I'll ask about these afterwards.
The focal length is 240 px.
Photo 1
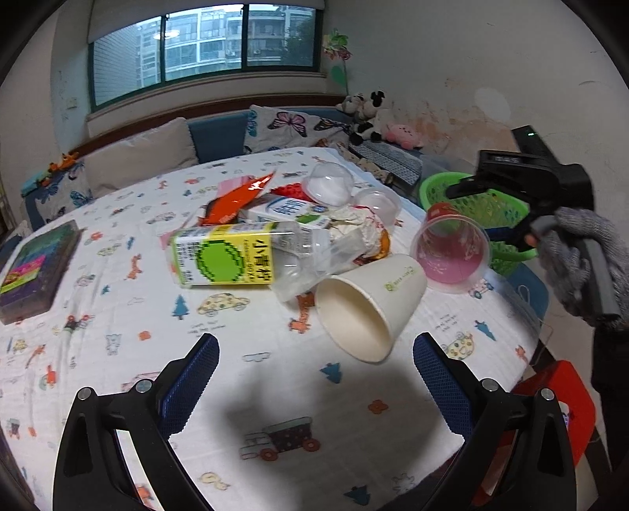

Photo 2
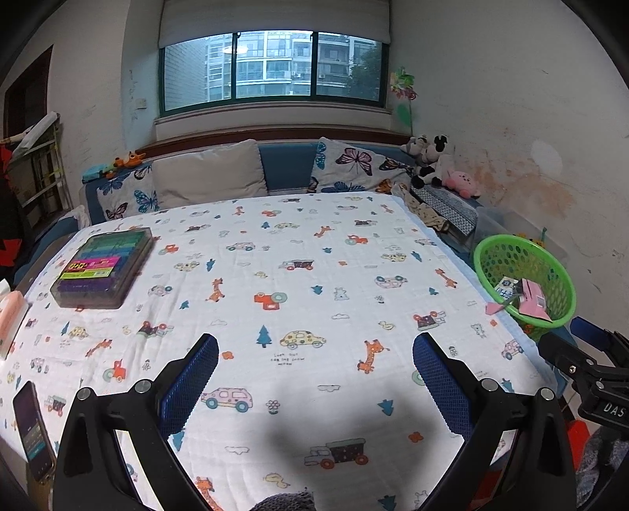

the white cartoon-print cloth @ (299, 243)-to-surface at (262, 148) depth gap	750 millimetres
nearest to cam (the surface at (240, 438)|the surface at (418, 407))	the surface at (240, 438)
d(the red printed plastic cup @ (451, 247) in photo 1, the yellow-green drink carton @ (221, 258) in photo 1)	258 millimetres
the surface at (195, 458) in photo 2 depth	152 millimetres
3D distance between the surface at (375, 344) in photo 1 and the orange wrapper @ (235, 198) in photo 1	209 millimetres
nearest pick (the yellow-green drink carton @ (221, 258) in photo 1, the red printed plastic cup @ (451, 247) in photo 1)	the yellow-green drink carton
